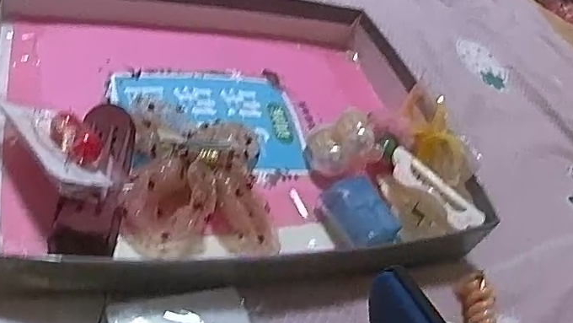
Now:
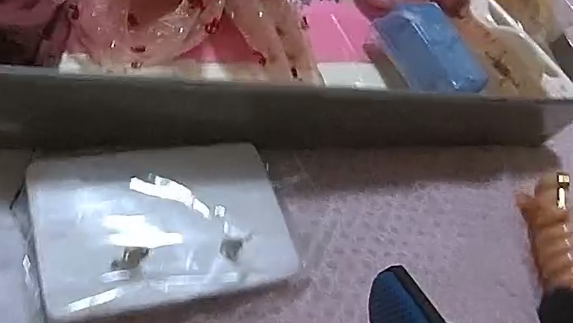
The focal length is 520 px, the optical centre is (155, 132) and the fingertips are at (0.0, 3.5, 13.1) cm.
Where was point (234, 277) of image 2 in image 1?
out of view
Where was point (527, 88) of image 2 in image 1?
[438, 225]
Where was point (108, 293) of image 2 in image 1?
out of view
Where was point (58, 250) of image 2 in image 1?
out of view
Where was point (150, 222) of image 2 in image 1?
out of view
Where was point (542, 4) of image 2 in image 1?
[456, 155]
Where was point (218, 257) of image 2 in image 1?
out of view
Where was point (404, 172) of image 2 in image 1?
[337, 295]
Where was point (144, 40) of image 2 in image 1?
[168, 227]
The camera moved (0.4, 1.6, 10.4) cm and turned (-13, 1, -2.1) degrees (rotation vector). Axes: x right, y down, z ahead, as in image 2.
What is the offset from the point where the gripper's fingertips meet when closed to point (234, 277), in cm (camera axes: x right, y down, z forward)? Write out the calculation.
In image 1: out of view, so can't triangulate
Estimated depth ~ 12.2 cm
Right of the camera = (x - centre x) * depth / focal length = (234 - 155) * 12.2 / 520 = 1.9 cm
Down from the camera = (y - centre y) * depth / focal length = (277 - 132) * 12.2 / 520 = 3.4 cm
From the fingertips = (right, down, depth) - fingertips = (1.9, 3.4, 12.2) - (0.0, 3.5, 13.1) = (1.9, -0.1, -0.9) cm
Between the fingers? yes
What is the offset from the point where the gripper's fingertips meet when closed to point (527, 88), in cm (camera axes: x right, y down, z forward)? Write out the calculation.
In image 1: (438, 225)
Lens distortion: too large to triangulate
Estimated depth ~ 18.1 cm
Right of the camera ~ 16.0 cm
Down from the camera ~ -1.9 cm
From the fingertips = (right, down, depth) - fingertips = (16.0, -1.9, 18.1) - (0.0, 3.5, 13.1) = (16.0, -5.4, 5.0) cm
Between the fingers? no
